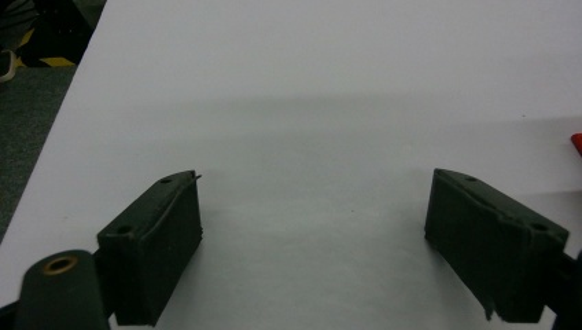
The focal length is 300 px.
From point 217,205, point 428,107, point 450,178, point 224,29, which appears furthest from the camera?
point 224,29

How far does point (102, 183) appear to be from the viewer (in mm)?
110

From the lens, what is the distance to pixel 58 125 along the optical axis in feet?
0.411

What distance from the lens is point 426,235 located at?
101 mm

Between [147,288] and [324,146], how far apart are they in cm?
7.9

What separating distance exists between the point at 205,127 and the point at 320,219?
0.200 ft

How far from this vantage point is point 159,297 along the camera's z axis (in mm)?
66

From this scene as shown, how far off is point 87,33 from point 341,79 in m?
1.285

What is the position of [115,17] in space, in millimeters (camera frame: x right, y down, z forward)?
(-95, -81, 161)

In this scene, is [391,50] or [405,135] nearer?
[405,135]

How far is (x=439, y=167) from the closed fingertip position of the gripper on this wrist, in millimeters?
48

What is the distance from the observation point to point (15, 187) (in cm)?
79.6

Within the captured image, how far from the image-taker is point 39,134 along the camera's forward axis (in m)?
0.889

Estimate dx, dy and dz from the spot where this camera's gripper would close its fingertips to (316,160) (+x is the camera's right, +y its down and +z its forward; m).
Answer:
(0.000, -0.009, 0.002)

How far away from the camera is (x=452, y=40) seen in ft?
0.495

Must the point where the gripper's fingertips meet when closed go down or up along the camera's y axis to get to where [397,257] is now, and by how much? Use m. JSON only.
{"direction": "down", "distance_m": 0.023}

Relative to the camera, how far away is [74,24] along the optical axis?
1052 mm

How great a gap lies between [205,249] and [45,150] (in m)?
0.081

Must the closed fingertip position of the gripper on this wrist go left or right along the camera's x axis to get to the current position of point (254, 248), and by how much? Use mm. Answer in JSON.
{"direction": "left", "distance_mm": 22}

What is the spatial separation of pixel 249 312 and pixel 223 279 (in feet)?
0.043

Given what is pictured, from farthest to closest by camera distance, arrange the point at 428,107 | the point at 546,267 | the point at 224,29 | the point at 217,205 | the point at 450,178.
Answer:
the point at 224,29 > the point at 428,107 > the point at 217,205 > the point at 450,178 > the point at 546,267

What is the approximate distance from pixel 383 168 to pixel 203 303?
78 millimetres

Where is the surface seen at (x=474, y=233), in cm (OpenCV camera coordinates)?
(4.4, 1.6, 7.1)

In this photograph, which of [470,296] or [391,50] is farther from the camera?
[391,50]

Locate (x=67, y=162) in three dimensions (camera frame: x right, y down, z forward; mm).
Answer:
(-88, -1, 116)

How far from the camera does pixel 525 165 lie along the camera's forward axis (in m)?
0.114

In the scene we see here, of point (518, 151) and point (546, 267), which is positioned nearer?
point (546, 267)
